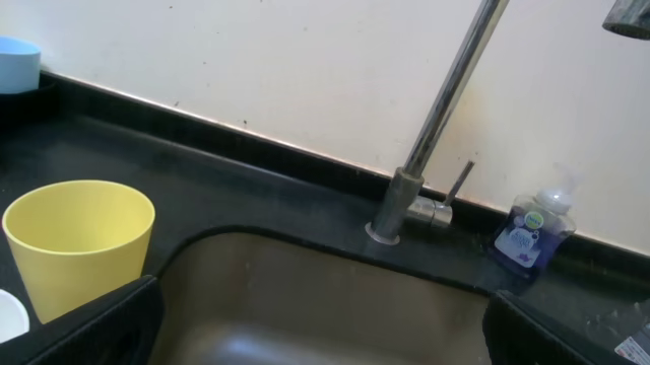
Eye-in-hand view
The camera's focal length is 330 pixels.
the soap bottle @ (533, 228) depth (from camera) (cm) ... 42.3
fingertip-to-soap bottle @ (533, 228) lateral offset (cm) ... right by 26.3
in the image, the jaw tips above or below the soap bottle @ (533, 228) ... below
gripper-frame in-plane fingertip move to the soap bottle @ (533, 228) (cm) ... right by 26.3 and down by 17.2
